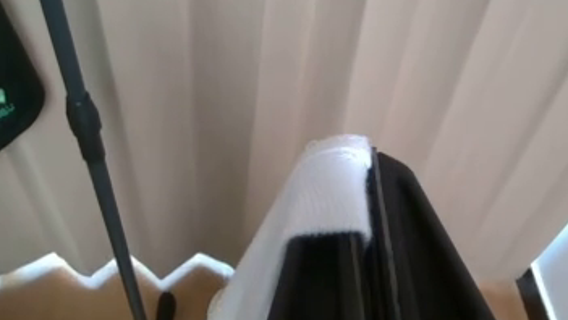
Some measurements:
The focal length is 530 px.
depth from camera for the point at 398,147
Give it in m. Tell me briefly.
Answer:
1.05 metres or so.
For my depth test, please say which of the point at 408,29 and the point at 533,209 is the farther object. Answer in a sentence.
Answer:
I'd go with the point at 533,209.
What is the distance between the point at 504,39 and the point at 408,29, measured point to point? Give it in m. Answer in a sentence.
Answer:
The distance is about 0.17 metres.
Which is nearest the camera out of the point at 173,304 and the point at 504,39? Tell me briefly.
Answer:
Going with the point at 504,39.
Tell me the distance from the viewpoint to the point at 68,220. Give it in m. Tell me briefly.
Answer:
Somewhere near 1.20 metres.
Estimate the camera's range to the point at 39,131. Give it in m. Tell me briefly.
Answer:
1.00 metres, roughly.
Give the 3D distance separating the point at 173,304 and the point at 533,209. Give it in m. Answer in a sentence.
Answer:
They're about 0.92 metres apart.
